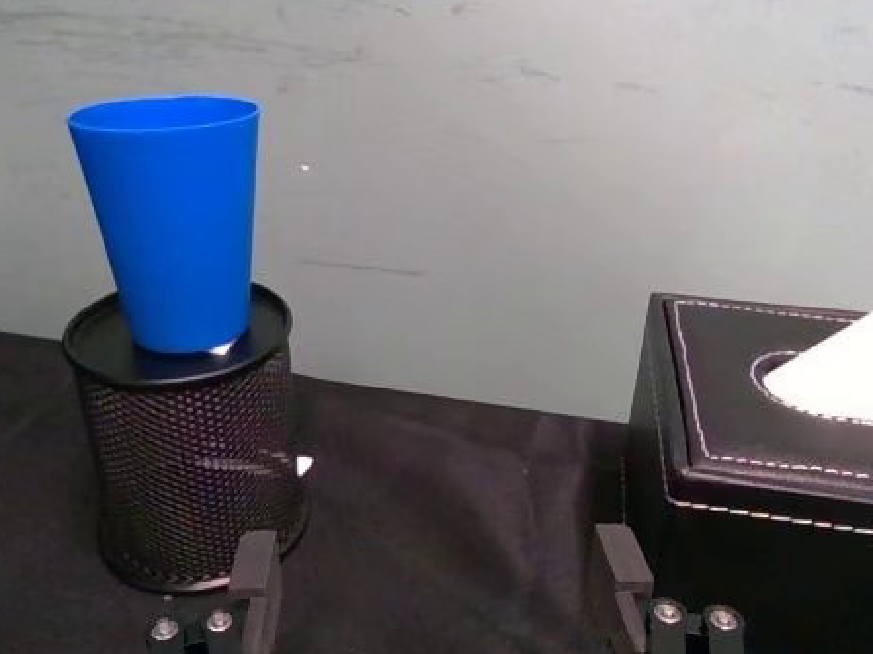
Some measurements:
**Question:** How long is the blue cup in actual size? Reply in plain English.
**Answer:** I make the blue cup about 9.3 centimetres.

**Question:** gripper aperture needed for the blue cup? Reply in plain English.
**Answer:** 5.0 centimetres wide.

**Question:** Estimate how far from the lens the blue cup is. Reply in plain English.
**Answer:** That's 23.3 centimetres.

